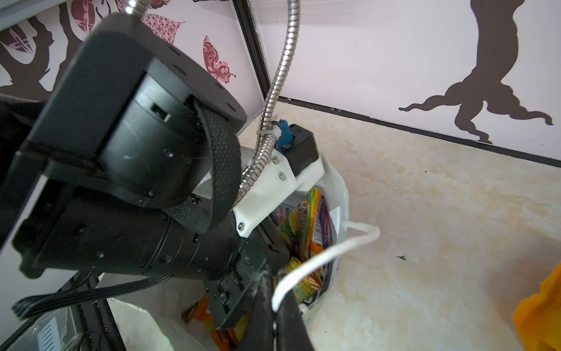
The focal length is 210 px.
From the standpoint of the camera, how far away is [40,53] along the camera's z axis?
34.8 cm

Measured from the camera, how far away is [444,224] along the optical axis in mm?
382

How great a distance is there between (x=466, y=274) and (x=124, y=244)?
448 millimetres

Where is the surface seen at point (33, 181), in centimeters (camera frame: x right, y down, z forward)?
(-9.6, 0.2, 7.7)

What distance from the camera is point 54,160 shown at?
78mm

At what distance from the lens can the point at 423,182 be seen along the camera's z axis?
437 mm

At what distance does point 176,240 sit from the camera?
13.3 cm

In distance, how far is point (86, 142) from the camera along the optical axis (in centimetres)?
8.1

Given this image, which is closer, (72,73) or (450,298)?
(72,73)

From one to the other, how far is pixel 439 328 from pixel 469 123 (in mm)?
406

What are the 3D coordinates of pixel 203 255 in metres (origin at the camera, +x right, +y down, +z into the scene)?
(-0.055, 0.053, 0.147)

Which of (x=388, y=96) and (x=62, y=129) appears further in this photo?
(x=388, y=96)

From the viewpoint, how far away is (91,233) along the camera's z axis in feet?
0.339

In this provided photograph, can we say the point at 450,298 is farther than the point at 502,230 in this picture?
No

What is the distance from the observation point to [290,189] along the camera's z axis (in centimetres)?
17.7

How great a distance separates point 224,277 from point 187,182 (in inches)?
3.77

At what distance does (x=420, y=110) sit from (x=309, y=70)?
0.323m
